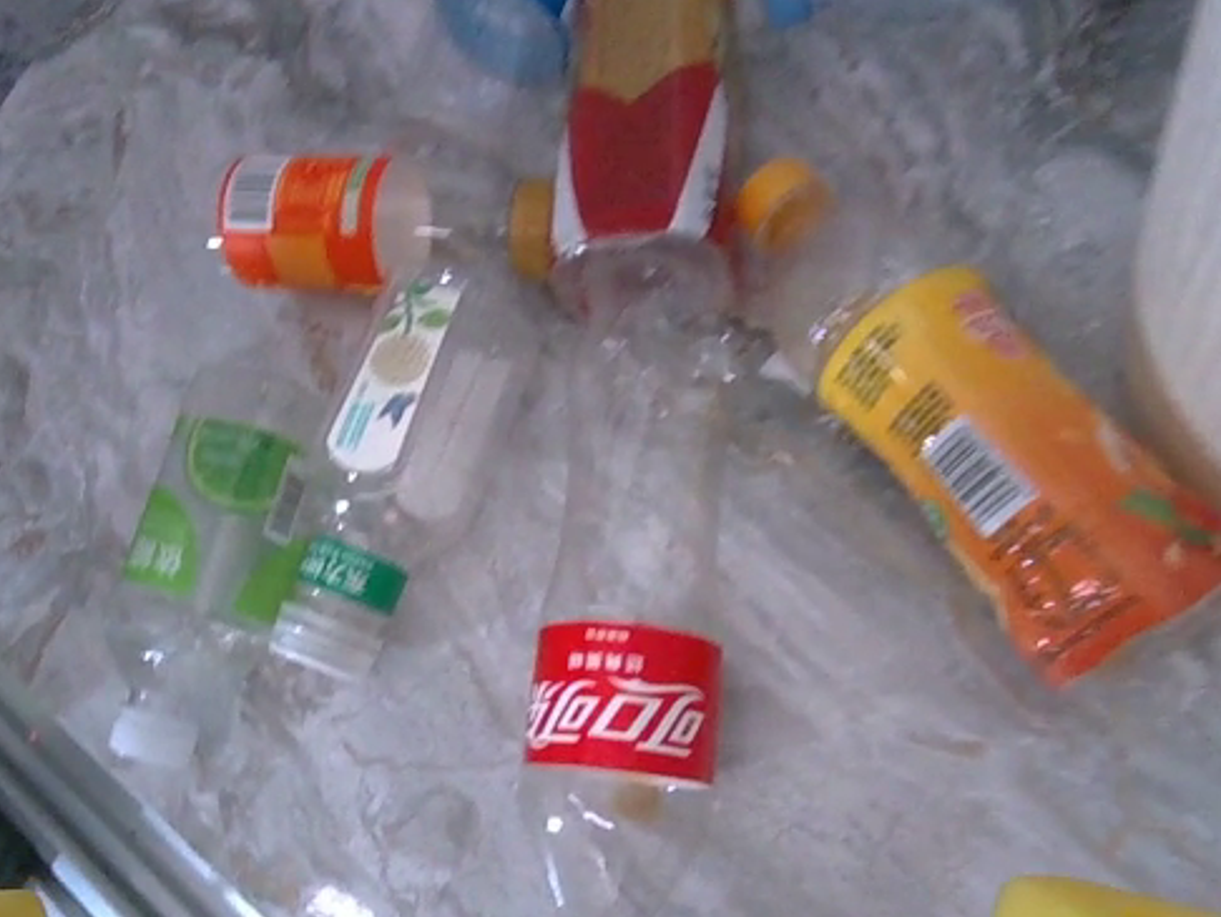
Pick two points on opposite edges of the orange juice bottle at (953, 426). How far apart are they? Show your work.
Actual size ≈ 5.5 cm
Endpoints: (898, 477), (1039, 349)
Apparent size = √((1039 - 898)² + (477 - 349)²) = 190 px
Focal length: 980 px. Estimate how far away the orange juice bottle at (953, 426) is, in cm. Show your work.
Depth = focal length · actual size / apparent size = 980 · 5.5 / 190 = 28.4 cm
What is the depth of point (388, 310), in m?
0.378
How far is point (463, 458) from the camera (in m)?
0.366
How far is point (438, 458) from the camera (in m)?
0.349
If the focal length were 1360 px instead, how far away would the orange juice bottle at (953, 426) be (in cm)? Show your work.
Depth = focal length · actual size / apparent size = 1360 · 5.5 / 190 = 39.4 cm
